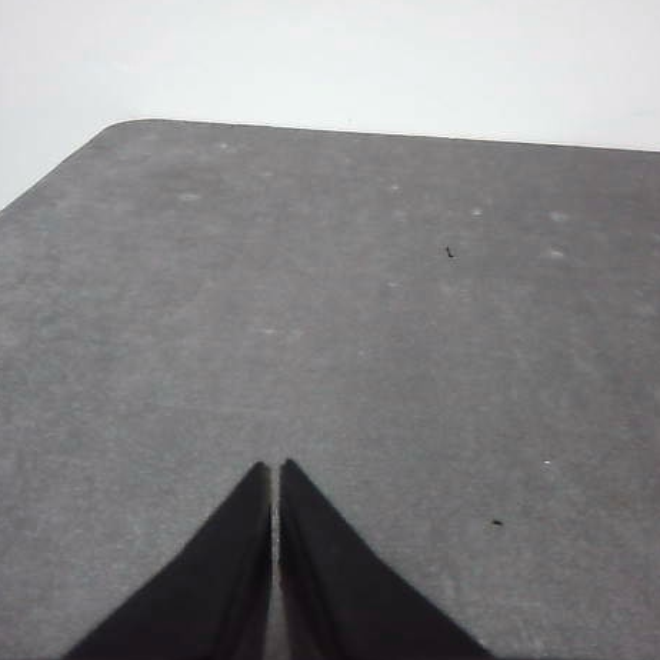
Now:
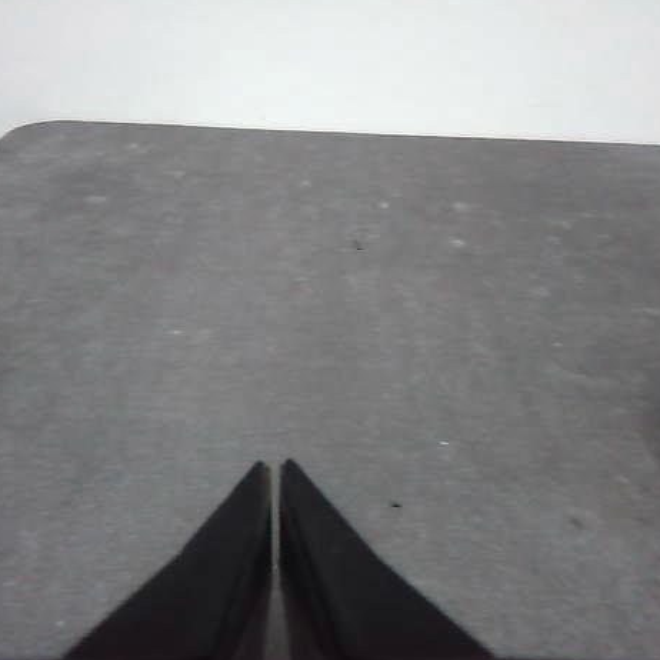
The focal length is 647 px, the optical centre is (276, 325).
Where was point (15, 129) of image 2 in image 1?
[110, 126]
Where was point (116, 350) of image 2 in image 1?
[211, 346]
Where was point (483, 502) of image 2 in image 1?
[590, 526]
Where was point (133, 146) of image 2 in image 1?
[223, 145]
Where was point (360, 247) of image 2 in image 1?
[453, 255]
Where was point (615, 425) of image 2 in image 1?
out of view
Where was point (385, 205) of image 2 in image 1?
[477, 212]
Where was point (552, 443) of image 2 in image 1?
out of view
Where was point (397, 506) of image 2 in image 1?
[499, 523]
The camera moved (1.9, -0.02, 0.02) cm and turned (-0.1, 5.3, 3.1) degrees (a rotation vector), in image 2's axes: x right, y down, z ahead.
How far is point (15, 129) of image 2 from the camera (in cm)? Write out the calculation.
In image 1: (110, 126)
Lens distortion: small
Corrected for the turn = (110, 126) rotated by (0.1, -5.3, -3.1) degrees = (33, 130)
Parallax in x = 33 - 15 = 18 px
Pixels from centre = 33 - 276 = -243 px
Depth = (focal length · move right - pixels from centre · move ahead) / parallax = (647 · 1.9 - (-243) · 0.02) / 18 = (1229.3 - (-4.86)) / 18 = 1234.16 / 18 = 68.6 cm
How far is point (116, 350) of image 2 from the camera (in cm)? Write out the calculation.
In image 1: (211, 346)
Lens distortion: small
Corrected for the turn = (211, 346) rotated by (0.1, -5.3, -3.1) degrees = (151, 350)
Parallax in x = 151 - 116 = 35 px
Pixels from centre = 151 - 276 = -125 px
Depth = (focal length · move right - pixels from centre · move ahead) / parallax = (647 · 1.9 - (-125) · 0.02) / 35 = (1229.3 - (-2.5)) / 35 = 1231.8 / 35 = 35.2 cm
